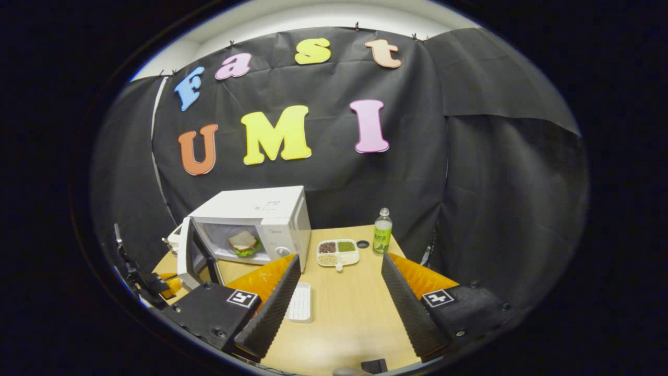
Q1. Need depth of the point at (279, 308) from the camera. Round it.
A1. 7 cm

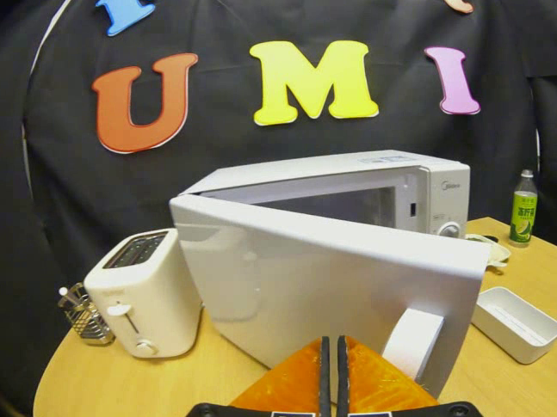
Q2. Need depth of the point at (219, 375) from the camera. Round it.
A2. 29 cm

